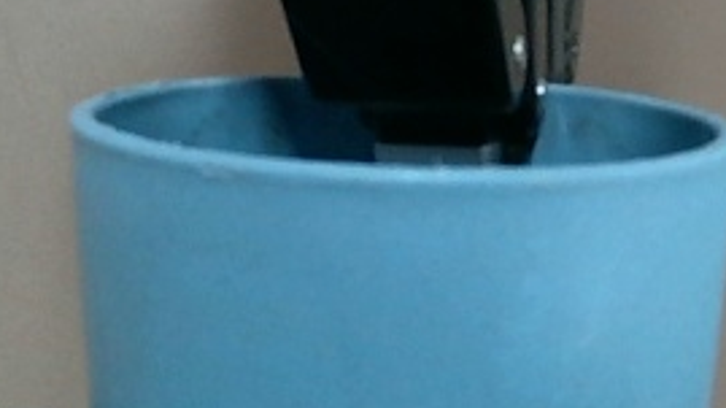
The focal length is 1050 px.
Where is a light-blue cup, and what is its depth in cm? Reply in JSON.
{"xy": [403, 398], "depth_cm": 10.7}
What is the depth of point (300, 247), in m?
0.105
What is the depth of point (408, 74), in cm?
15.7
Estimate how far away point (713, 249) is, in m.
0.125
